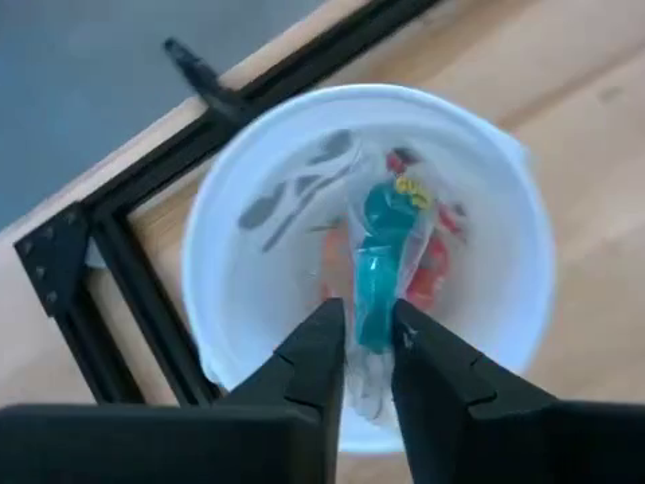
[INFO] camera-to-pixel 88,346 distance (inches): 12.0
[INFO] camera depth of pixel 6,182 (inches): 52.7
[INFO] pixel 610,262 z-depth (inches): 10.4
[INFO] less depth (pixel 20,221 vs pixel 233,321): pixel 233,321
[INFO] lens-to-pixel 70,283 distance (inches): 11.8
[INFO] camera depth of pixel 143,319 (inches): 11.6
